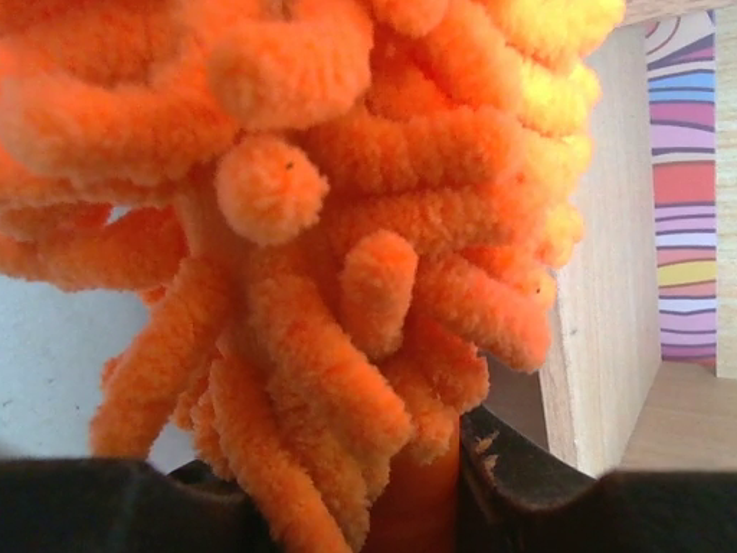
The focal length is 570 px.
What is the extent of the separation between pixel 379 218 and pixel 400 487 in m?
0.042

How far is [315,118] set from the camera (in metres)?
0.062

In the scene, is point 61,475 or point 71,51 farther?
point 71,51

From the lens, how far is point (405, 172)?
6.8 centimetres

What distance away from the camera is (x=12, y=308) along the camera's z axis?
0.285 metres

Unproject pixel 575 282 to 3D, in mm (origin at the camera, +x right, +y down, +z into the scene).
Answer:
(71, 2, 192)

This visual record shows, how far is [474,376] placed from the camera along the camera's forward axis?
80 mm

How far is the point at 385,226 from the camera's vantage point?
0.070 meters

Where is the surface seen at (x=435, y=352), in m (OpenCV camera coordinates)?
(0.009, 0.011, 0.079)

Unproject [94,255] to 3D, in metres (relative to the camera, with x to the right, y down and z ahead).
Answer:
(-0.036, -0.003, 0.076)

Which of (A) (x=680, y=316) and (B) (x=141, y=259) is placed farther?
(A) (x=680, y=316)

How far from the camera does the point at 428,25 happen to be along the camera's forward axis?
0.215ft

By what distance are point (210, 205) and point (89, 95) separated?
1.7 centimetres

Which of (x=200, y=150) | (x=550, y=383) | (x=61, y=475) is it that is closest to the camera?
(x=61, y=475)

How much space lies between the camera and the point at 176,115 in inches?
2.39

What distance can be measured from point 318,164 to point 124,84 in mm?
22

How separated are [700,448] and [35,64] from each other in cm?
27.8

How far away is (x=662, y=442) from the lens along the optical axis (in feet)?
0.834

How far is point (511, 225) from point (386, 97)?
2.2cm

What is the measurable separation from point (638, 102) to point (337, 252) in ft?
0.784

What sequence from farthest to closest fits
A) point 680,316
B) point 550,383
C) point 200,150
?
point 680,316, point 550,383, point 200,150

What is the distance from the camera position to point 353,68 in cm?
6.2

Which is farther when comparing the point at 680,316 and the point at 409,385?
the point at 680,316
